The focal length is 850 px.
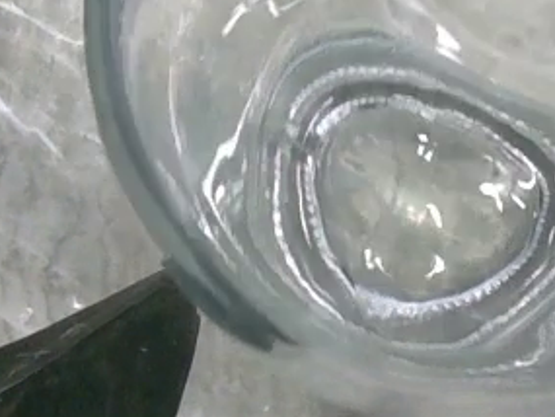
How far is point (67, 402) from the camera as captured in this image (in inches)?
4.42

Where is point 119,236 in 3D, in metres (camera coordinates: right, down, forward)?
(-0.040, 0.007, 0.236)

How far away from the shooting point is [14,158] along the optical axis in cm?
24.2

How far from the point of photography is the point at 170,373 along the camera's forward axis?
0.15 meters

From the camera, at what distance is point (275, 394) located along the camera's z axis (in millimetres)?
228

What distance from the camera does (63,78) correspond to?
0.24 m

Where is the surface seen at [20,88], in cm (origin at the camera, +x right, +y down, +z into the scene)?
(-6.6, -3.2, 24.3)

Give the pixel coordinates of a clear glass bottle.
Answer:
[476,80]

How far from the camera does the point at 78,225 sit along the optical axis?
23.8 centimetres

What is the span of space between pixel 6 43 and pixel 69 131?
29 mm

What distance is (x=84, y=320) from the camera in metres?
0.13

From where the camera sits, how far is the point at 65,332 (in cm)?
12.2
